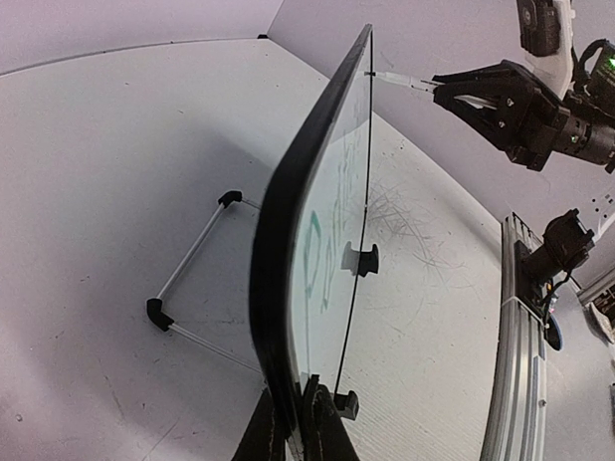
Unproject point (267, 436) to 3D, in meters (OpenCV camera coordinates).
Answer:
(-0.009, 0.045, 0.065)

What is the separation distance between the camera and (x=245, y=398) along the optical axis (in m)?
0.217

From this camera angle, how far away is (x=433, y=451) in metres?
0.250

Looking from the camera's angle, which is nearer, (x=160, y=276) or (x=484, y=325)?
(x=160, y=276)

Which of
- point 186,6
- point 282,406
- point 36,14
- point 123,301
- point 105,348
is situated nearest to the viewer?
point 282,406

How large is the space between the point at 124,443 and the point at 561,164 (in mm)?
825

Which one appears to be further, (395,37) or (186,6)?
(395,37)

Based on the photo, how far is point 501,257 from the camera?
0.564 meters

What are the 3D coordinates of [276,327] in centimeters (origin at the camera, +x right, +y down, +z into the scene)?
(-0.5, 1.6, 5.4)

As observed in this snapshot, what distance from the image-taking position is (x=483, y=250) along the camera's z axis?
0.540 meters

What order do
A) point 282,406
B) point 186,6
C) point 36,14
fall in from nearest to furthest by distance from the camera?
point 282,406
point 36,14
point 186,6

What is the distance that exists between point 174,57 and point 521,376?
69.3cm

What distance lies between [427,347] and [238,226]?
231 mm

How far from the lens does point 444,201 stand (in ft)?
1.898

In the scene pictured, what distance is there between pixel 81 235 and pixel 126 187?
6.9 centimetres

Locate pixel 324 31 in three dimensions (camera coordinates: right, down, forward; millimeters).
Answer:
(44, -470, 707)

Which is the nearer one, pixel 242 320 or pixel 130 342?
pixel 130 342

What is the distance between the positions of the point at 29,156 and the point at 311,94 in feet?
1.635

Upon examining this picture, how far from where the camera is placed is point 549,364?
1.364 feet

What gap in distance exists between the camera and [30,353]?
15.8cm

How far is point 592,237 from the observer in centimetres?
42.1

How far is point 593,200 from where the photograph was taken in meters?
0.566

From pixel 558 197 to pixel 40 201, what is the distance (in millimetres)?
877
